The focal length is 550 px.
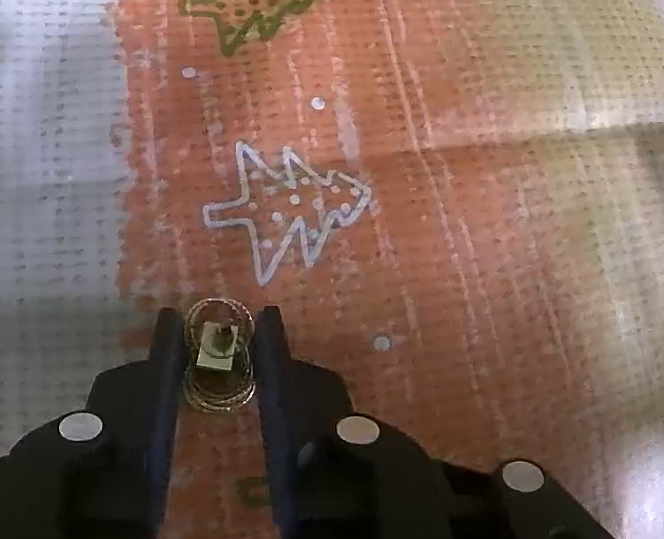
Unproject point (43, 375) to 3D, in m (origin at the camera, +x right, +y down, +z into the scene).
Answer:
(-0.063, 0.026, 0.109)

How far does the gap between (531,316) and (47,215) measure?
0.127 metres

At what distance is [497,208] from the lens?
14.5 centimetres

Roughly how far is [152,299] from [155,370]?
35mm

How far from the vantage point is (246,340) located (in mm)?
122

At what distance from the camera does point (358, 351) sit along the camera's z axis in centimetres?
12.8

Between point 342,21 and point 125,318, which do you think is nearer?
point 125,318

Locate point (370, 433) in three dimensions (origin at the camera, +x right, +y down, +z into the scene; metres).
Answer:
(0.006, 0.025, 0.080)

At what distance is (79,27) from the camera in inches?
5.23

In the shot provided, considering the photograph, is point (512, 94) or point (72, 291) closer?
point (72, 291)

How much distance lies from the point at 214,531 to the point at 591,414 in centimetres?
10.1

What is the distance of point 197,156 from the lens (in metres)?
0.132

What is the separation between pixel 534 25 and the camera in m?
0.166

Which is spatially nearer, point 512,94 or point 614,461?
point 614,461

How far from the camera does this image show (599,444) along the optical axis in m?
0.134

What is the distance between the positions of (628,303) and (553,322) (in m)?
0.030

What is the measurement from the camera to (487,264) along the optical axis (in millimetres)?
140

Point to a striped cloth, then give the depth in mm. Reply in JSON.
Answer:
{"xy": [430, 37], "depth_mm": 156}
